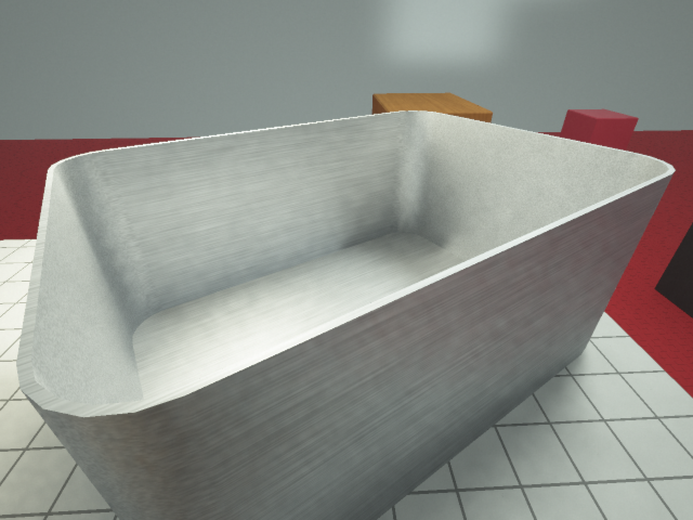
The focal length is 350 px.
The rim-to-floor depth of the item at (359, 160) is 16.6 cm.
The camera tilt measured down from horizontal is 32°.
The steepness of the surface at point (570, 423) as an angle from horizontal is 0°.
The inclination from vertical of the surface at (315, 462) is 0°.
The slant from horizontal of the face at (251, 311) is 0°.
